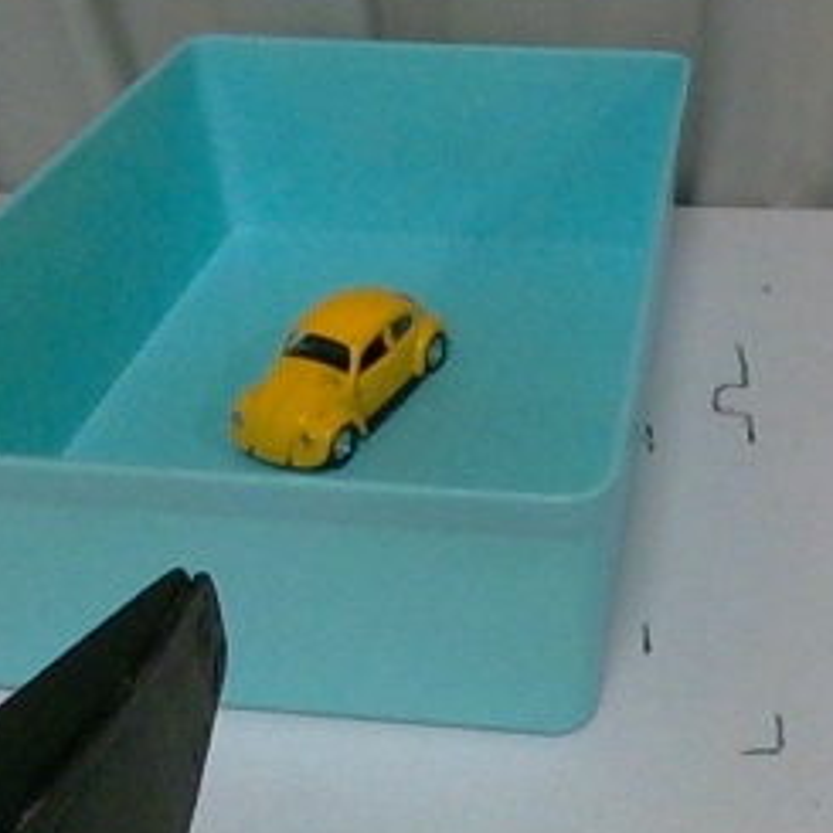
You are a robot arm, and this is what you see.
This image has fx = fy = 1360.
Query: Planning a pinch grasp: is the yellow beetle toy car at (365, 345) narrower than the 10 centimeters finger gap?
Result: yes
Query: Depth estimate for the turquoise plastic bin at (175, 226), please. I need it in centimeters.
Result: ~59.7 centimeters
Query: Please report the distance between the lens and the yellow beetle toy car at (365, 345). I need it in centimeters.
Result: ~50.8 centimeters
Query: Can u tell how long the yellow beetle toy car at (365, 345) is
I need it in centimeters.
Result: ~8.2 centimeters
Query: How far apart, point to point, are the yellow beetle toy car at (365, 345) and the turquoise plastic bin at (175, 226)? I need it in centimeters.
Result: ~14.4 centimeters
